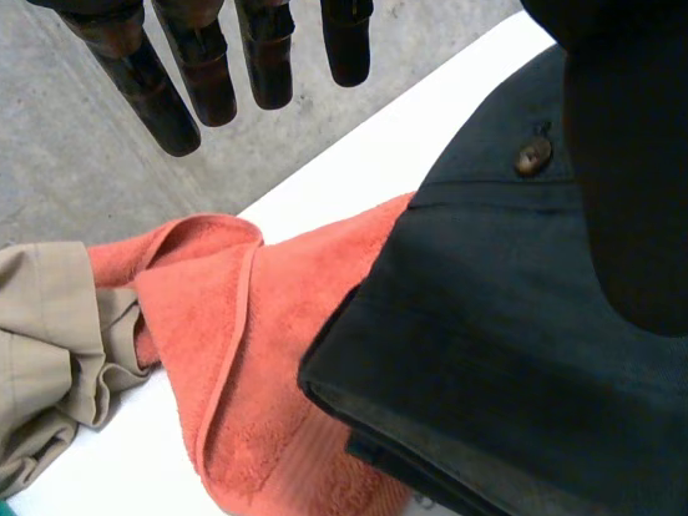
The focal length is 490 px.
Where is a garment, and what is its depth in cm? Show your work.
Position in the image: (49, 354)
Edges: (53, 243), (53, 458)
Size in the image = 458 − 243 = 215 px
True size ≈ 14.7 cm
Depth = focal length × true size / size in the image = 490 × 14.7 / 215 = 33.5 cm
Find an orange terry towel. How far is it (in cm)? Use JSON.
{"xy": [233, 305], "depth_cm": 32.0}
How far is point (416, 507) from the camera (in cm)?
18.2
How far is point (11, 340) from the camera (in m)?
0.311
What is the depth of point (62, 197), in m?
0.539
